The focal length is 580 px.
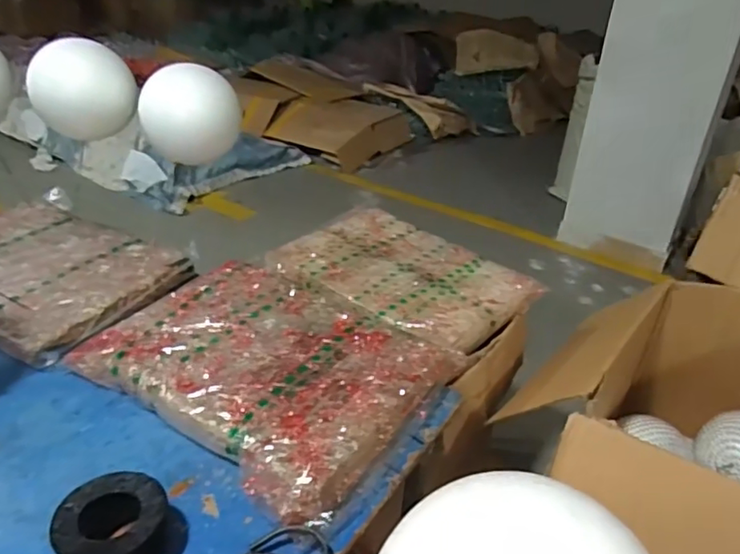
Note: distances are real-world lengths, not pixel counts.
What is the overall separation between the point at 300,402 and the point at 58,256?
708mm

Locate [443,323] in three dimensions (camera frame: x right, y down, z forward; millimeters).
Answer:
(145, 91, 1118)

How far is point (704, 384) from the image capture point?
146.9 cm

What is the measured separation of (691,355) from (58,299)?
1471 mm

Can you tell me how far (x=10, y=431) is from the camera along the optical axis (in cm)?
90.3

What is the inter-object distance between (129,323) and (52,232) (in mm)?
450

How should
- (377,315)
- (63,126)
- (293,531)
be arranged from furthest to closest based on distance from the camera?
1. (63,126)
2. (377,315)
3. (293,531)

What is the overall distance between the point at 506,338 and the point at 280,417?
55.8 cm

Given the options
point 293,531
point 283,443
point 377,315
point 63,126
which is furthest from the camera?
point 63,126

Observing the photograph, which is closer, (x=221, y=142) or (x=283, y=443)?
(x=283, y=443)

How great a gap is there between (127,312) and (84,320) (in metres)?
0.072

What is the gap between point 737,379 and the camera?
4.623 ft

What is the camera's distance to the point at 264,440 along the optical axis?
2.644 ft

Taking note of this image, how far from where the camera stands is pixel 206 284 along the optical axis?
3.839 ft

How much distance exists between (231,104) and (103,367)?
629mm

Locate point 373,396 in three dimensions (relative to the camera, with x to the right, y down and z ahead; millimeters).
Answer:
(6, 180, 869)

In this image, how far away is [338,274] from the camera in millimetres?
1267

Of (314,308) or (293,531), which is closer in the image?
(293,531)

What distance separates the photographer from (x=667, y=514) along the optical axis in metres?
0.814

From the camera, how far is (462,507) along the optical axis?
1.190ft

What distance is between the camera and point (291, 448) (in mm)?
781

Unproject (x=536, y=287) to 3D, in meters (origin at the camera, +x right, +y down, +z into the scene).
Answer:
(0.366, 0.024, 1.245)

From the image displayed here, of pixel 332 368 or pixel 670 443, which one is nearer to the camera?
pixel 332 368
